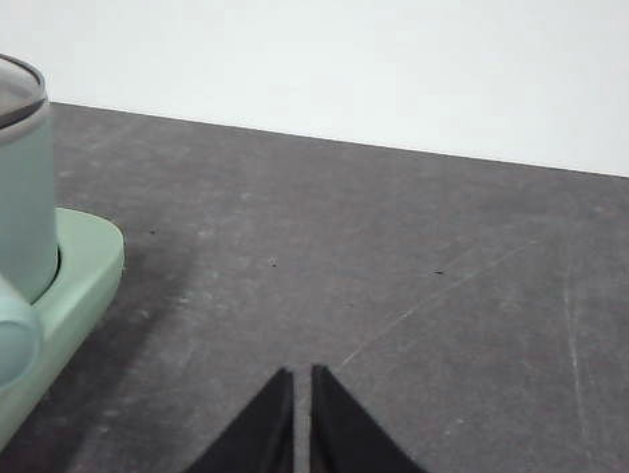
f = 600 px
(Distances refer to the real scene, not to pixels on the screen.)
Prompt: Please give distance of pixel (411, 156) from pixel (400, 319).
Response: roughly 346 millimetres

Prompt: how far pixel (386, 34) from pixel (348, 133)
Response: roughly 120 millimetres

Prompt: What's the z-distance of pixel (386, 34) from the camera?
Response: roughly 677 millimetres

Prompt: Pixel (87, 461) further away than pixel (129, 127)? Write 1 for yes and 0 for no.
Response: 0

